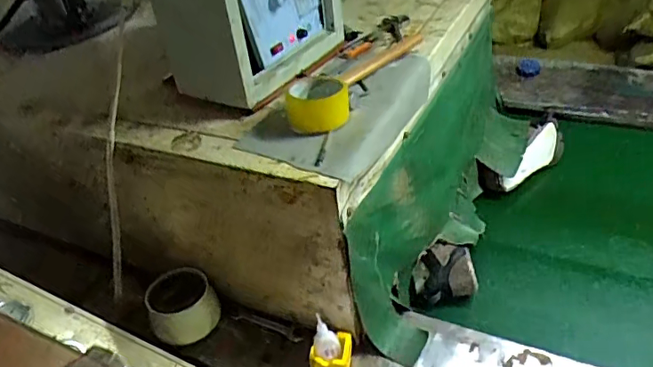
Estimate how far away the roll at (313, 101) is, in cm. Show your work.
Edges: (285, 105), (349, 105)
Physical span ≈ 9.7 cm
Apparent span = 349 − 285 = 64 px
Focal length ≈ 520 px
Depth = focal length × physical span ÷ apparent span = 520 × 9.7 ÷ 64 = 78.8 cm
